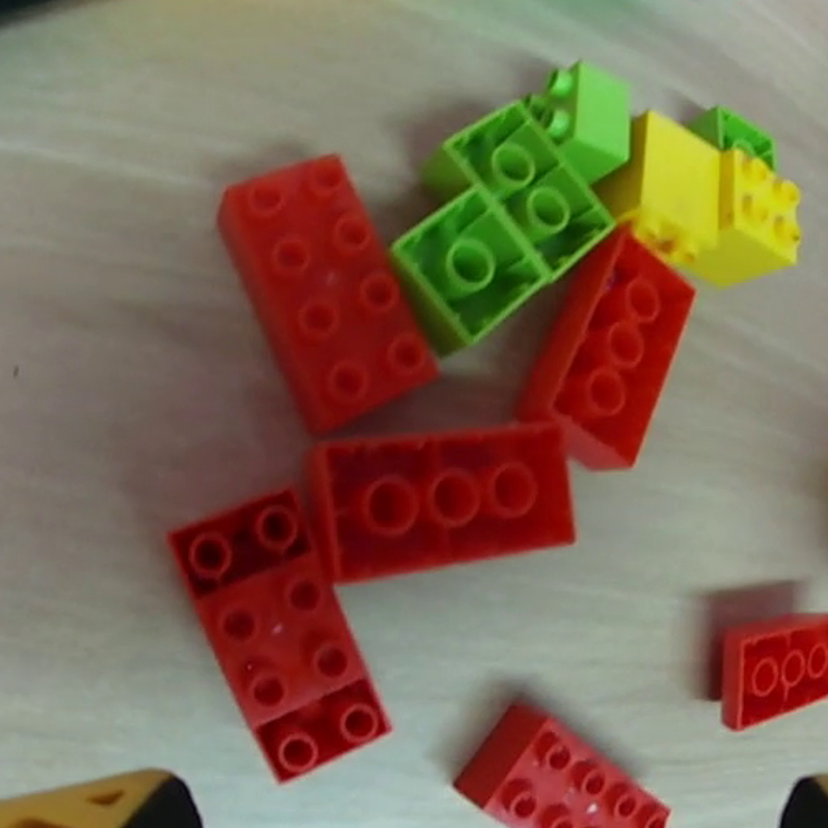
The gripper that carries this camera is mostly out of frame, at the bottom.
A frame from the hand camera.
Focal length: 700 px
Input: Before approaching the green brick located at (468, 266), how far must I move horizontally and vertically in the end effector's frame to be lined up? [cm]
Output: left by 0.6; up by 5.3
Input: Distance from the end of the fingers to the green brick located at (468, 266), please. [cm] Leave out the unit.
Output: 13.3
